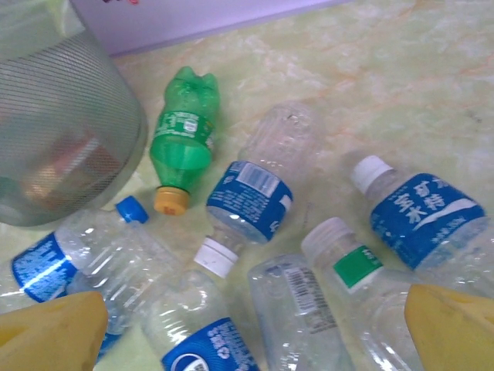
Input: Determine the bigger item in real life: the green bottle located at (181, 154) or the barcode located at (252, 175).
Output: green bottle
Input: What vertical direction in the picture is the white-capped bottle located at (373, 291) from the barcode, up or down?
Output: down
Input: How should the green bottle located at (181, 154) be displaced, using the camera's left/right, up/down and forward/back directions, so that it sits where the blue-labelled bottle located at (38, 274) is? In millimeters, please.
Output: 111 to the left; 103 down; 34 back
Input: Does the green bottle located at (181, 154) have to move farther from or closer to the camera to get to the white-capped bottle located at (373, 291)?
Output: closer
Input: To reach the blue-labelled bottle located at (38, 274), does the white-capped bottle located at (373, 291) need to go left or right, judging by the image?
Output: left
